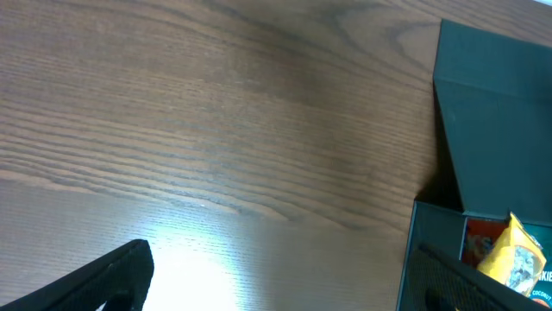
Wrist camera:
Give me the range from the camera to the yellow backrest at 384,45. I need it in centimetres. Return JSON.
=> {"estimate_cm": null}
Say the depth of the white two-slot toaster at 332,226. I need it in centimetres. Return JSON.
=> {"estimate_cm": null}
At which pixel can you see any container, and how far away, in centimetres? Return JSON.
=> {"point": [495, 130], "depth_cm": 35.1}
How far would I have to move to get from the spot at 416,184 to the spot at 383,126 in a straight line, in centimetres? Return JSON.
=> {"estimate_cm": 9.0}
